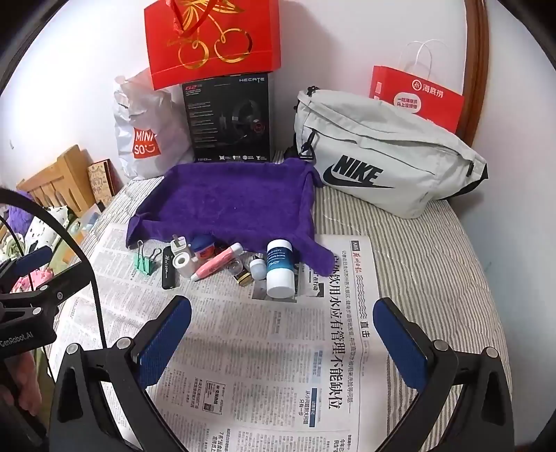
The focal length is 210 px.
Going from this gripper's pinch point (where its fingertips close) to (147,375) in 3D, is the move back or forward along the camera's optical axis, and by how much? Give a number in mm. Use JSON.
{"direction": "back", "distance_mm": 74}

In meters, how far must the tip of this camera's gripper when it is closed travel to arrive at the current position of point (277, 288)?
0.131

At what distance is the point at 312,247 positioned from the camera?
11.55 inches

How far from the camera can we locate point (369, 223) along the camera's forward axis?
37.4 centimetres

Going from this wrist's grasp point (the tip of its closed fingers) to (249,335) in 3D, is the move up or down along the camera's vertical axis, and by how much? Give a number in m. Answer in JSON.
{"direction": "down", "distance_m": 0.083}

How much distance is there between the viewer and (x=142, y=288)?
0.279m

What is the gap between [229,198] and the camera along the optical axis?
419mm

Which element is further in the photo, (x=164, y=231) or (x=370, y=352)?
(x=164, y=231)

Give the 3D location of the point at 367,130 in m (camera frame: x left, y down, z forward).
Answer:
(-0.165, -0.205, 0.353)

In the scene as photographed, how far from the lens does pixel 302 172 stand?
0.430 metres

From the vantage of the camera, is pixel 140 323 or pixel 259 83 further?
pixel 259 83

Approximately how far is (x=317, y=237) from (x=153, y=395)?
0.339m

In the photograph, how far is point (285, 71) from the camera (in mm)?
424

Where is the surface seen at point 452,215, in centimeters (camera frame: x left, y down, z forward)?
(-41.3, -5.1, 39.6)

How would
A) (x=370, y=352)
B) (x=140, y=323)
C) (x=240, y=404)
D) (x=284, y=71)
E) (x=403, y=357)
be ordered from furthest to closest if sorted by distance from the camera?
(x=284, y=71) > (x=140, y=323) > (x=370, y=352) > (x=240, y=404) > (x=403, y=357)

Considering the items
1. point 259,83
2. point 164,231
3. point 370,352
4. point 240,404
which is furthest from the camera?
point 259,83

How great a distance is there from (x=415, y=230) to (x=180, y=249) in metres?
0.423

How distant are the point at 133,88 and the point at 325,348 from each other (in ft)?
1.903

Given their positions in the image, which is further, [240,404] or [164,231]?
[164,231]

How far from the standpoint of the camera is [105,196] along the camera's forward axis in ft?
2.265

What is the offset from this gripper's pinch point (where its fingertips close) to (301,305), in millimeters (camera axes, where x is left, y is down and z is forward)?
(-24, 53, 139)

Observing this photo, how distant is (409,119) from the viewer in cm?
31.8

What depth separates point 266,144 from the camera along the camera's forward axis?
0.487m

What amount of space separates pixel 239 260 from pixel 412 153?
34.8cm

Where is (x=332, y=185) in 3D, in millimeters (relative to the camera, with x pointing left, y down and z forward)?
(-103, -106, 429)

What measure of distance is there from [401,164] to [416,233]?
13.4 cm

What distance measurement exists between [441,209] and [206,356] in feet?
1.814
